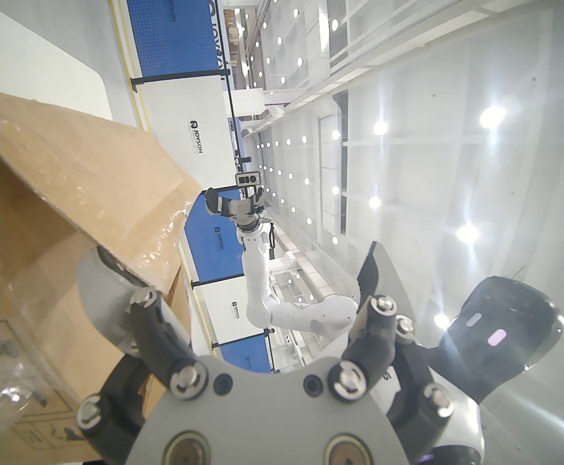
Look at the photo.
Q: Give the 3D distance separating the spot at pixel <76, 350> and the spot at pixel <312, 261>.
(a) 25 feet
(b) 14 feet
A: (a) 25 feet
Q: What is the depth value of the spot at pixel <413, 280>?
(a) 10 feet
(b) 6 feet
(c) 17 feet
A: (c) 17 feet
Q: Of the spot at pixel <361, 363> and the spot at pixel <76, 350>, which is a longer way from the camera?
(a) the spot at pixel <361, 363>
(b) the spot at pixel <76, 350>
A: (b) the spot at pixel <76, 350>
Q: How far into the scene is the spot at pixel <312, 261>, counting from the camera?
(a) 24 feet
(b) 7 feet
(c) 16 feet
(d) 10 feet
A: (a) 24 feet
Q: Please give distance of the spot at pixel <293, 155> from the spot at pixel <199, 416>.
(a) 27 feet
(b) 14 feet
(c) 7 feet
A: (a) 27 feet
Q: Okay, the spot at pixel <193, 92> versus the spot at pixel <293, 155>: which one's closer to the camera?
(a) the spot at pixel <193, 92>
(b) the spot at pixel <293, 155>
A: (a) the spot at pixel <193, 92>
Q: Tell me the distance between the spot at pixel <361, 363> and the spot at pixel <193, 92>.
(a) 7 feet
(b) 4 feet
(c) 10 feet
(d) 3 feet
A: (c) 10 feet
